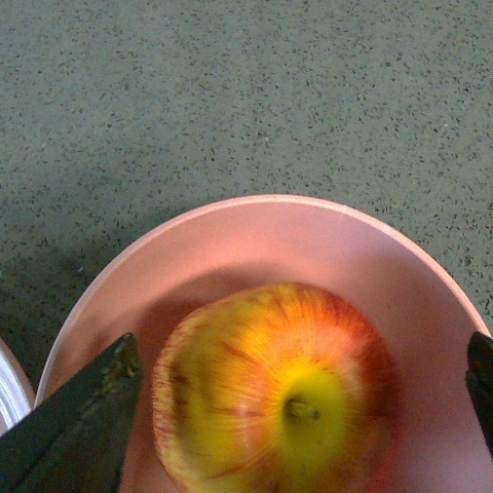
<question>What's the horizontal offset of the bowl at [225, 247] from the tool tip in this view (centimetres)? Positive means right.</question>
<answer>-2.0</answer>
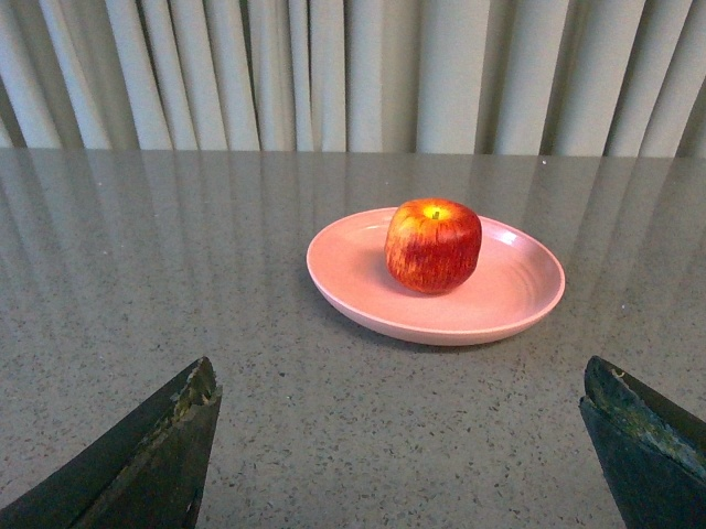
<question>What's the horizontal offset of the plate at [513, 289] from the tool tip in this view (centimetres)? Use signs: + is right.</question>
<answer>11.7</answer>
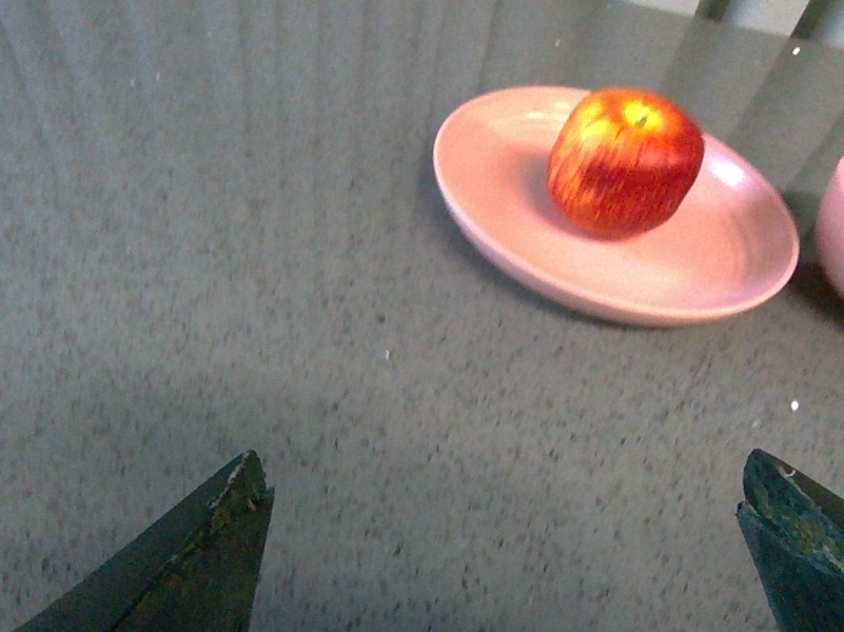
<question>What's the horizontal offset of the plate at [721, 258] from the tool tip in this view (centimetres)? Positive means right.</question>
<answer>14.2</answer>
